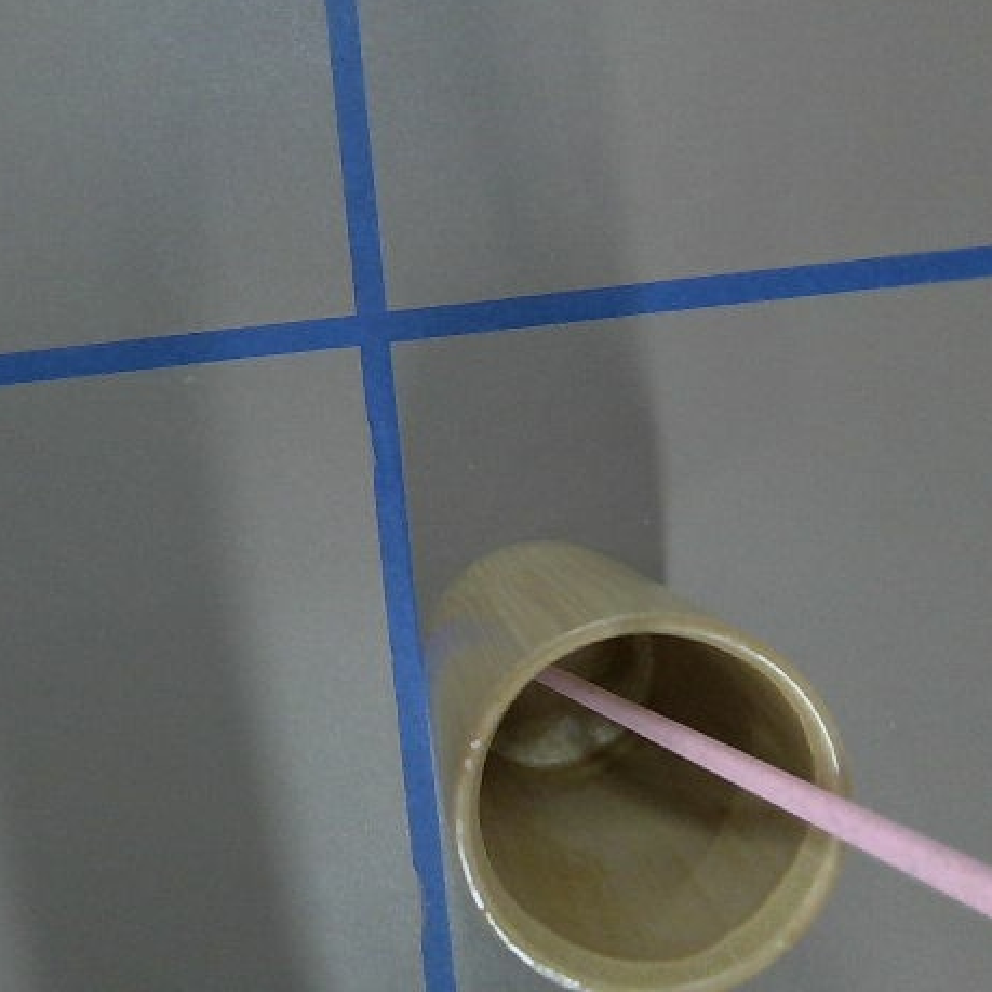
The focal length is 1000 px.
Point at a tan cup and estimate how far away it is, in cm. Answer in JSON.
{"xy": [623, 867], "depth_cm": 25.3}
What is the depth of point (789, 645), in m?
0.330
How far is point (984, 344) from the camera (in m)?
0.323
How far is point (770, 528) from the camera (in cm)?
32.8
